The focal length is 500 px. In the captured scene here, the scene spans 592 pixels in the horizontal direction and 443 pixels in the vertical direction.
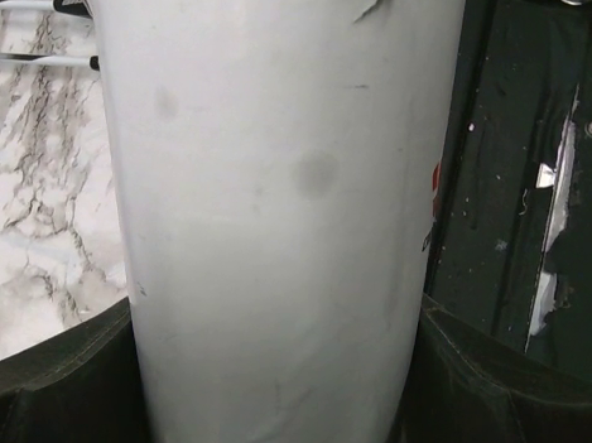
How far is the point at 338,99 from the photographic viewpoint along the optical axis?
6.5 centimetres

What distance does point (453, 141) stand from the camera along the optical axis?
1.056ft

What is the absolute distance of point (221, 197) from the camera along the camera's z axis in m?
0.070

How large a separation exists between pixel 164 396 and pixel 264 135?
0.180 ft

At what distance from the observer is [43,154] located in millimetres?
344

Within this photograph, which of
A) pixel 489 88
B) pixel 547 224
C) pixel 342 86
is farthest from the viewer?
pixel 489 88

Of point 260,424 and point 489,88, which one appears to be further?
point 489,88

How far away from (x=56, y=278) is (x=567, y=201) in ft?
1.086

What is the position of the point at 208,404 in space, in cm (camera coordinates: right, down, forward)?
(-1.5, 3.1, 8.5)

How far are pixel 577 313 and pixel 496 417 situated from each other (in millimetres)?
264

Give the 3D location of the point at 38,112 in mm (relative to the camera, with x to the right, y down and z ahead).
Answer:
(-182, -77, 350)

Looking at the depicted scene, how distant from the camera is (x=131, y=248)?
0.084 metres

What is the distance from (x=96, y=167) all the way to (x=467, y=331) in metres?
0.299

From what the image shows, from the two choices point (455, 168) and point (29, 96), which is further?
point (29, 96)

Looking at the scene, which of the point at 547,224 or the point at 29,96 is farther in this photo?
the point at 29,96

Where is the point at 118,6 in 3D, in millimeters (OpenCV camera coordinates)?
(-24, -29, 66)

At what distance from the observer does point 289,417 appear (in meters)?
0.085

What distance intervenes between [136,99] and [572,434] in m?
0.066

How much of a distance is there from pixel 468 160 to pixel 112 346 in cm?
27.1

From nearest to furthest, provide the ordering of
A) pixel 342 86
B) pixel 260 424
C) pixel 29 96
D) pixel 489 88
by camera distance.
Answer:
pixel 342 86, pixel 260 424, pixel 489 88, pixel 29 96

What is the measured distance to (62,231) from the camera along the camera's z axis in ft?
1.090

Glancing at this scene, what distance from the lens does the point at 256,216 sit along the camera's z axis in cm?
7.0

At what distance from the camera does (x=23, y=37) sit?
36.3 cm
